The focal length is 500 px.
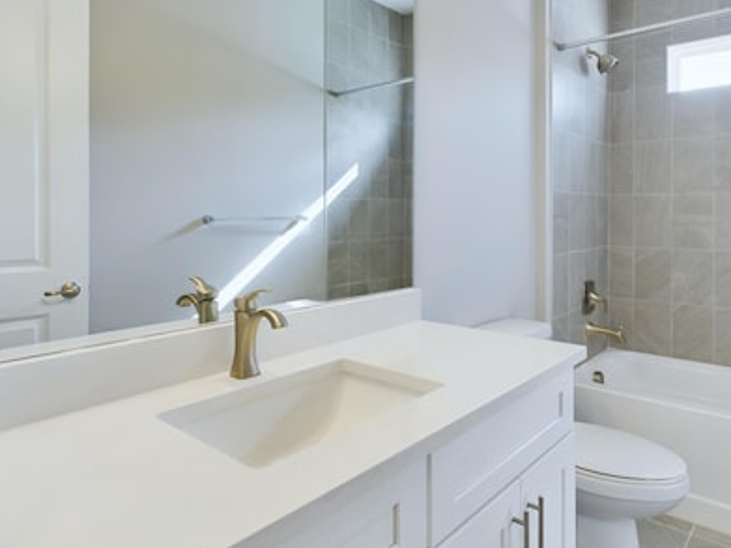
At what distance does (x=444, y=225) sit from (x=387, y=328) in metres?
0.46

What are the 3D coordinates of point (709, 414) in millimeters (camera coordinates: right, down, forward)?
(1341, 541, 1835)

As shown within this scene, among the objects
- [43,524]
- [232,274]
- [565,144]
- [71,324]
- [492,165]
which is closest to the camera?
[43,524]

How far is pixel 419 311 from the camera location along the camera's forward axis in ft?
4.88

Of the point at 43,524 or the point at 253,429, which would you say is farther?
the point at 253,429

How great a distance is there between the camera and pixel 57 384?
33.5 inches

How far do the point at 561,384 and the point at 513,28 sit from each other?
1527mm

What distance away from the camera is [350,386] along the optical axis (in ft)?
3.51

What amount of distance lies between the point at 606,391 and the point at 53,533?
2.09 metres

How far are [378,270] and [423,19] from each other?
804 millimetres

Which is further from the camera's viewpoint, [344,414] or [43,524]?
[344,414]

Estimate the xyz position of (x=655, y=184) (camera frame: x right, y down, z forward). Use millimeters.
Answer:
(1563, -485, 2489)

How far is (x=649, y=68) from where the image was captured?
2436 millimetres

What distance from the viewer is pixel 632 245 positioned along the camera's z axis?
103 inches

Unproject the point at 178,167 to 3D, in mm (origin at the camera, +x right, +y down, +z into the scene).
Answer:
(-359, -214, 1017)

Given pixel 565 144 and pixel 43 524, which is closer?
pixel 43 524

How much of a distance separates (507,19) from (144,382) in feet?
5.94

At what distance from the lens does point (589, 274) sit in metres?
2.50

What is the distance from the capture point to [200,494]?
59 centimetres

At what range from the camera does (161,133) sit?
99 cm

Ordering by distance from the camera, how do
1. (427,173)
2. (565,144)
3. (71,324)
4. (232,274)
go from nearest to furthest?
(71,324) → (232,274) → (427,173) → (565,144)

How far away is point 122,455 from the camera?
2.30 ft

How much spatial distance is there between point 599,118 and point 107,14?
2.40 metres
